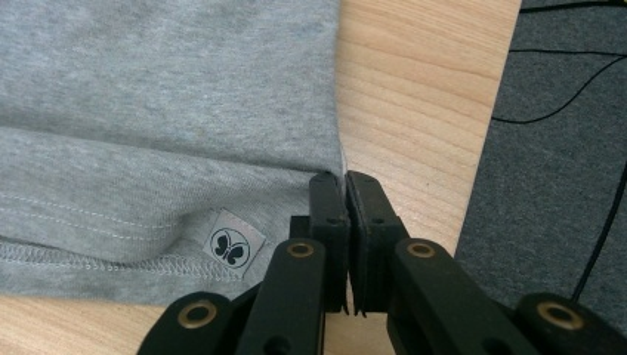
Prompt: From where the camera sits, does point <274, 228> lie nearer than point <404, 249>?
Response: no

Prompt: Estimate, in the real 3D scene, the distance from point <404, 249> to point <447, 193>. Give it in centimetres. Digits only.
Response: 8.0

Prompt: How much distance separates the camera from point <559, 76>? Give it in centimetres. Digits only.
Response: 99.9

